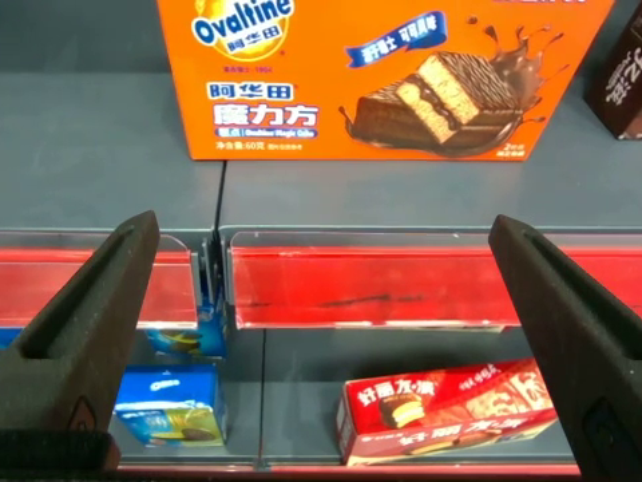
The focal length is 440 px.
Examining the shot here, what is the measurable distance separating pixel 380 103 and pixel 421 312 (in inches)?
4.00

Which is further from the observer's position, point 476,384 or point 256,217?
point 476,384

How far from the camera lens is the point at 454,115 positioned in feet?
0.698

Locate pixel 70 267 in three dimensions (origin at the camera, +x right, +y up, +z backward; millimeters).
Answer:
(-113, -12, -190)

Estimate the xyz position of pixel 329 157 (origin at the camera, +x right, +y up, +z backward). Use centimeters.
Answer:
(0.4, 4.3, -22.7)

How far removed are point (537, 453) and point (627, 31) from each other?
461 millimetres

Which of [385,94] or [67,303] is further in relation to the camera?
[385,94]

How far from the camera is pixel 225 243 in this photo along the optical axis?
0.641 ft

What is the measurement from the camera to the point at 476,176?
0.227 meters

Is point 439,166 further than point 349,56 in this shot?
Yes

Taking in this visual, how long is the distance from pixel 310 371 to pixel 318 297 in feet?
1.300

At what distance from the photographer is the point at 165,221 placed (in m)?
0.199

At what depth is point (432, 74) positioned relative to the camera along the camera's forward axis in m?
0.195

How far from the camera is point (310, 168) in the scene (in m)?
0.224

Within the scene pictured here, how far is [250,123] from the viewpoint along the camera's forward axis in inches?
8.24

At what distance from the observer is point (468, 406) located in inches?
17.98

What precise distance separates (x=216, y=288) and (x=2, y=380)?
0.143 meters
